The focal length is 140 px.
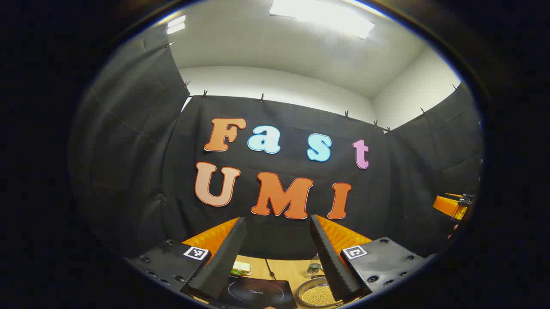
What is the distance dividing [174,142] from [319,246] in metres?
1.016

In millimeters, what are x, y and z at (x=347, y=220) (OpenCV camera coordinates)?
(525, 530, 770)

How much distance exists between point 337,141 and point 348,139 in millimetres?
105

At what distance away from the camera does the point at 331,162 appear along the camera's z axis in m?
0.855

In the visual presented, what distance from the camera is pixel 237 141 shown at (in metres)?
0.871

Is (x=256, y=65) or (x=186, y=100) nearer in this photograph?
(x=186, y=100)

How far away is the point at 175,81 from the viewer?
628 millimetres

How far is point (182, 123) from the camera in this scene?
2.696 feet

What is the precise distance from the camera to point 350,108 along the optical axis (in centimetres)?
178.0

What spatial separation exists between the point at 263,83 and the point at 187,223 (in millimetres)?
2029

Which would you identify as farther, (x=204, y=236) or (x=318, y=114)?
(x=318, y=114)

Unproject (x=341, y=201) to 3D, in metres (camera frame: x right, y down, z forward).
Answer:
(0.447, 0.355, 0.787)

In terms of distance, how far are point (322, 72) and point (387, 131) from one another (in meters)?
1.459

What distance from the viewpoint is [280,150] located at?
0.868 meters

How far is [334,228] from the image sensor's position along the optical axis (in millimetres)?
106

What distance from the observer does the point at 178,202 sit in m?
0.704

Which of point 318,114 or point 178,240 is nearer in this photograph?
point 178,240

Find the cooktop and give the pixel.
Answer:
(258,294)
